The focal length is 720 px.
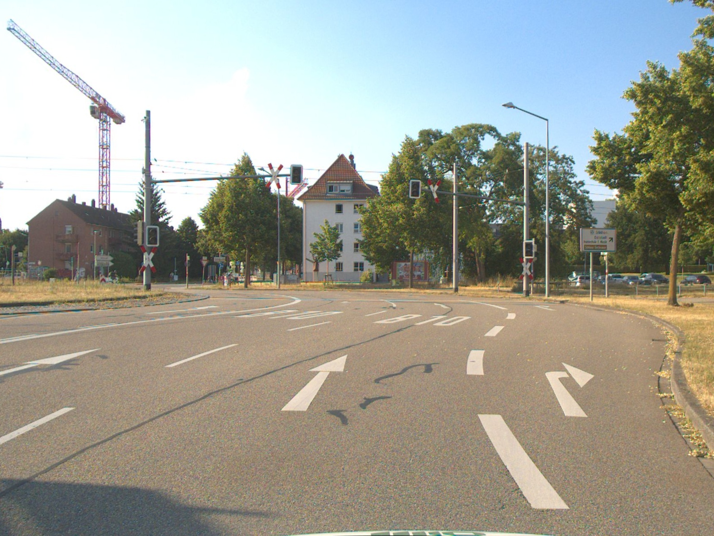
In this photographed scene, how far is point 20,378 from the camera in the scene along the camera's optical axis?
979cm

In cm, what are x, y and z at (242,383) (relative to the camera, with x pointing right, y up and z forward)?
(-149, -143, 951)

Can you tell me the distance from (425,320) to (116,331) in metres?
8.45

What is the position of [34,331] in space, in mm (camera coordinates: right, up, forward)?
(-7039, -1325, 16102)

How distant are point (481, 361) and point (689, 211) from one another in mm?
21586

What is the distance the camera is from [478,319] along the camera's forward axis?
71.2 ft

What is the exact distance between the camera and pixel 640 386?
9.62 metres

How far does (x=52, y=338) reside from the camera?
14646mm

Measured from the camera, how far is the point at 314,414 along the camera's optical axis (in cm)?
761

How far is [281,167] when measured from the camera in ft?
124

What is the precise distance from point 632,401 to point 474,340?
6847 mm

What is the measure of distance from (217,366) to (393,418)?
4.26 meters

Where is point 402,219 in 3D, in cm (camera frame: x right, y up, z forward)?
(337, 341, 5330)

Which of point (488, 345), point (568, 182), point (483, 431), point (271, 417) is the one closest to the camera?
point (483, 431)

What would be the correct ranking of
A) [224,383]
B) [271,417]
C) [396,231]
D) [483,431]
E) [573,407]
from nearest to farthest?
[483,431] < [271,417] < [573,407] < [224,383] < [396,231]

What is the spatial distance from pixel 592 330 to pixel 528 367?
7.44 m

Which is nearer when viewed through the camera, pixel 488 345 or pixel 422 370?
pixel 422 370

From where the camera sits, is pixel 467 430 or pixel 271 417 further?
pixel 271 417

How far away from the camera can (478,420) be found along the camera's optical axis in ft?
24.0

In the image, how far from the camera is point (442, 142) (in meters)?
60.0

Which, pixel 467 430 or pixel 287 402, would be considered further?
pixel 287 402

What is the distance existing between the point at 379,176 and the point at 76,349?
43.8 meters

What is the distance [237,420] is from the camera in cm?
732
